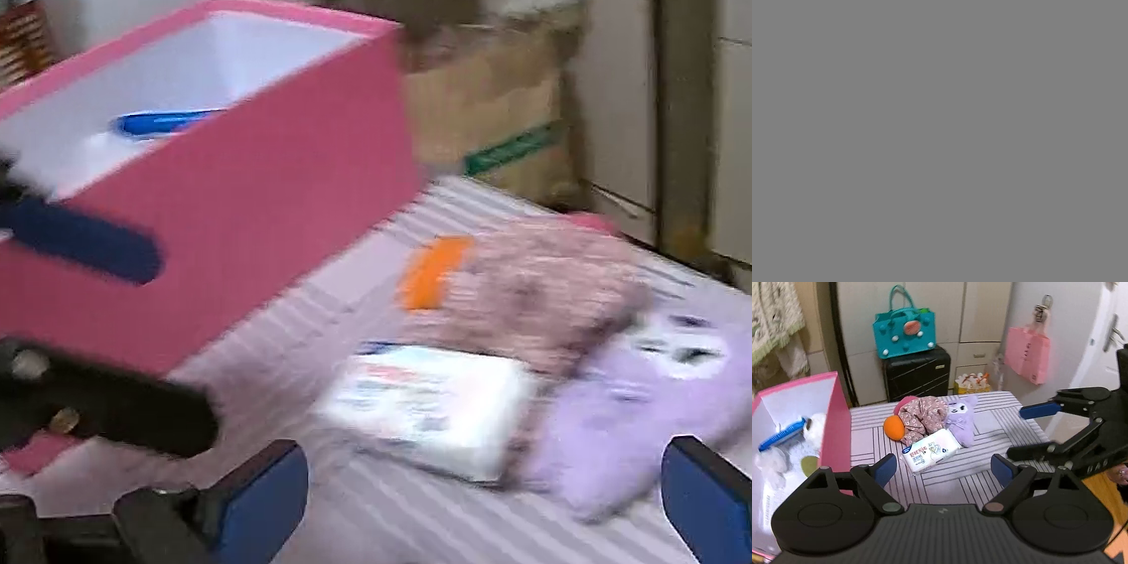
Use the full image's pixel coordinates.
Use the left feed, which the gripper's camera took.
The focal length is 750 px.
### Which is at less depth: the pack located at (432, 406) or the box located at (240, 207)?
pack

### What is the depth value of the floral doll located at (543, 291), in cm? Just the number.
28.0

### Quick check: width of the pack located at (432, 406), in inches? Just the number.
1.8

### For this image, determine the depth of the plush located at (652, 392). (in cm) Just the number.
26.3

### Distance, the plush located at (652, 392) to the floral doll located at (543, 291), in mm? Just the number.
55

